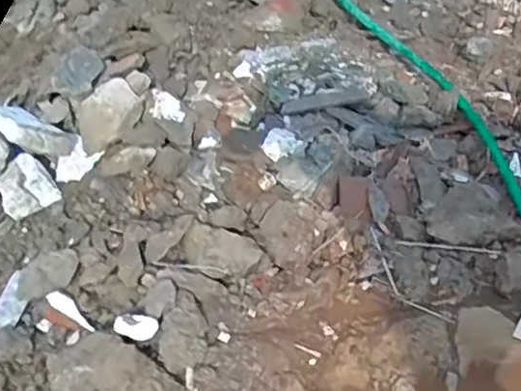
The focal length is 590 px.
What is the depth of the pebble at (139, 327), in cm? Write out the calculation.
Opposite edges: (114, 319), (157, 331)
Physical size ≈ 5.3 cm
Size in the image = √((157 - 114)² + (331 - 319)²) = 45 px
Depth = focal length · physical size / size in the image = 590 · 5.3 / 45 = 69.5 cm
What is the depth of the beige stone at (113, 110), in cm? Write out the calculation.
Opposite edges: (85, 150), (142, 97)
Physical size ≈ 11.8 cm
Size in the image = √((142 - 85)² + (150 - 97)²) = 78 px
Depth = focal length · physical size / size in the image = 590 · 11.8 / 78 = 89.3 cm
